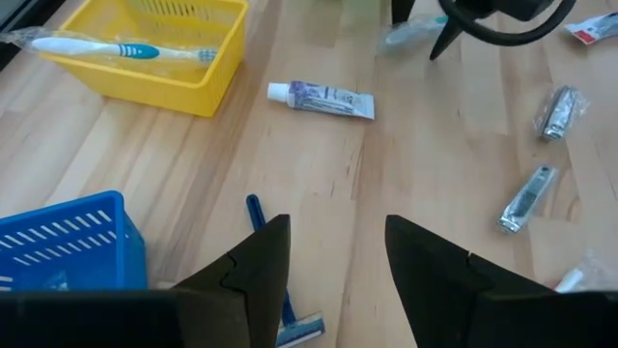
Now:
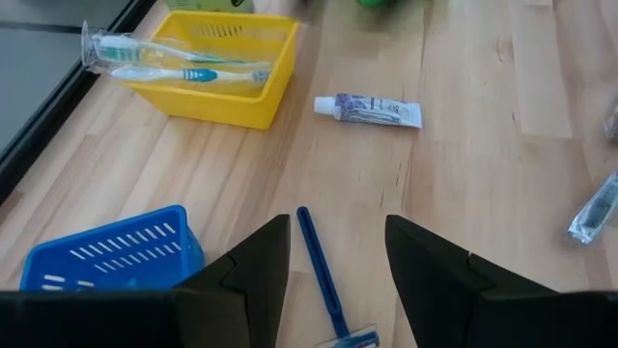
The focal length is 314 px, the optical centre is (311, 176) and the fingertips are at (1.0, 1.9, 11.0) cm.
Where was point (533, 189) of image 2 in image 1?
[472, 181]
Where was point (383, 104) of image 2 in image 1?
[337, 94]
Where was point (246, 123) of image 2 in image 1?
[188, 108]
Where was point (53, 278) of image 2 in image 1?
out of view
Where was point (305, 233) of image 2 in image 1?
[254, 221]
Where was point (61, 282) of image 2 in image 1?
out of view
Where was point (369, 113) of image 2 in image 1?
[323, 102]
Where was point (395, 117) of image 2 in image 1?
[348, 107]
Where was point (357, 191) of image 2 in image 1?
[309, 180]
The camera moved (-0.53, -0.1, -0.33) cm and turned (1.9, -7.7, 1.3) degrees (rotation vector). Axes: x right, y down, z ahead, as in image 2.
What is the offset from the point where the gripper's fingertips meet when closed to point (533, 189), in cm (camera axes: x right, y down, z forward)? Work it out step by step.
Same point in image 1: (472, 181)
Lens distortion: small
Without the rotation = (472, 181) rotated by (-1.9, 7.7, -1.3) degrees = (530, 188)
Shift in x = 530 - 533 = -3 px, too small to triangulate
Estimated depth ≈ 25.0 cm
Right of the camera ≈ 17.9 cm
Down from the camera ≈ 1.0 cm
Offset = (right, down, depth) - fingertips = (17.9, 1.0, 25.0) - (1.0, 1.9, 11.0) = (16.9, -0.9, 14.0) cm
Would the fingertips close on that exact spot? no
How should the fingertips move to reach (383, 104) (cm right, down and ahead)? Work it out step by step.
Same point in image 1: (337, 94)
Lens distortion: small
Without the rotation = (337, 94) rotated by (-1.9, 7.7, -1.3) degrees = (378, 102)
Shift in x = 378 - 383 = -5 px, too small to triangulate
Estimated depth ≈ 29.3 cm
Right of the camera = (x - centre x) * depth / focal length = (383 - 311) * 29.3 / 314 = 6.7 cm
Down from the camera = (y - centre y) * depth / focal length = (104 - 176) * 29.3 / 314 = -6.7 cm
Offset = (right, down, depth) - fingertips = (6.7, -6.7, 29.3) - (1.0, 1.9, 11.0) = (5.7, -8.6, 18.3) cm
Would the fingertips close on that exact spot? no
